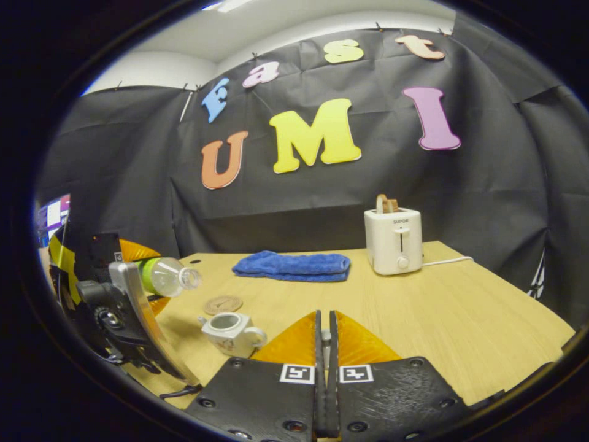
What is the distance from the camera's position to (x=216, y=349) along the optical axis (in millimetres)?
224

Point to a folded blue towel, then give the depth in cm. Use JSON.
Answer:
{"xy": [292, 265], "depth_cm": 51.5}

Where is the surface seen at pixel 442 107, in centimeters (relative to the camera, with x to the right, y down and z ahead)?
(49.3, -47.6, 43.1)

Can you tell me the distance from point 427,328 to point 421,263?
0.249m

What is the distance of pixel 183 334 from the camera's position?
261 mm

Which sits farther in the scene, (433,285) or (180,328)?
(433,285)

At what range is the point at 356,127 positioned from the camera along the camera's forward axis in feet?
2.086

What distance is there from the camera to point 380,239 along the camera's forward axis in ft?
1.395

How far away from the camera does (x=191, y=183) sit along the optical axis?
1.033 meters

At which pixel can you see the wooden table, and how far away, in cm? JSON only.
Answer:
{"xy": [455, 319], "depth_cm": 18.3}

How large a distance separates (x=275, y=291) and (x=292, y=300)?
70 mm

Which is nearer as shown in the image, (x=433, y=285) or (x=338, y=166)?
(x=433, y=285)

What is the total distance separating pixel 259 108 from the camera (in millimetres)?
850

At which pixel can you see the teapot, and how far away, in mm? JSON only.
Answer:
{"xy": [227, 331], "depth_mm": 198}

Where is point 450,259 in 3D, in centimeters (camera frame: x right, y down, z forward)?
(41.6, 12.0, 39.9)

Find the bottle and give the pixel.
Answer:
(170, 276)

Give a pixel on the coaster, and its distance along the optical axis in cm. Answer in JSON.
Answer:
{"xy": [223, 304], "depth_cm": 38.3}

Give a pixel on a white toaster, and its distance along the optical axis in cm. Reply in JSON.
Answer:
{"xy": [393, 239], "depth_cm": 40.6}

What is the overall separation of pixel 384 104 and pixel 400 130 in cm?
15.5

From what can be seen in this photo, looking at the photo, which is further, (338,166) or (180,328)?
(338,166)

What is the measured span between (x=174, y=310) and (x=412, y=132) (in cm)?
92.6

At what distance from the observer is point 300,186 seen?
0.760 meters

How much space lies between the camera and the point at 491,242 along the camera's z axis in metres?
0.435
